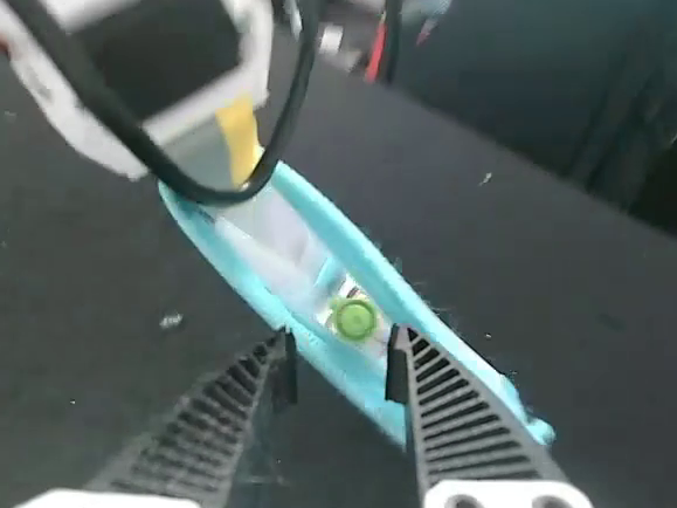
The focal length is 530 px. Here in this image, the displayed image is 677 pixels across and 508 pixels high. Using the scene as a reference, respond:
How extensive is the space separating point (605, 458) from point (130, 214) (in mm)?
336

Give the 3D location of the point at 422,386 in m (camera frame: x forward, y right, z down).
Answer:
(0.106, 0.017, 0.027)

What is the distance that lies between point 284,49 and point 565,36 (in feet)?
1.01

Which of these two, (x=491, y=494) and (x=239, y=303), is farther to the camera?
(x=239, y=303)

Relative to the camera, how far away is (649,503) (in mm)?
275

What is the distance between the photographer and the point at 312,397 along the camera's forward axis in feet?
0.97

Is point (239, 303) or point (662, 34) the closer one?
point (239, 303)

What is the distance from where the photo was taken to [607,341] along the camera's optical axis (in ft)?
1.12

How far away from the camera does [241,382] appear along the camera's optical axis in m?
0.11

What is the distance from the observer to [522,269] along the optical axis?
378 mm

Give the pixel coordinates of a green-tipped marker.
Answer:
[354, 316]

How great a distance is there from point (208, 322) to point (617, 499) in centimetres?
24.4

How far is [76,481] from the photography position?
25.5 cm

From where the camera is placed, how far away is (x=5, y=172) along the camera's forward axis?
15.60 inches

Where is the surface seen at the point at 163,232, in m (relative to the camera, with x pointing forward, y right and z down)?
(0.371, -0.122, -0.015)

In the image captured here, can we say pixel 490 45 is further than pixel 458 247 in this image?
Yes

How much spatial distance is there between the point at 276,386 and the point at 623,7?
0.58 m

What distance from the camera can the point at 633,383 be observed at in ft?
1.06
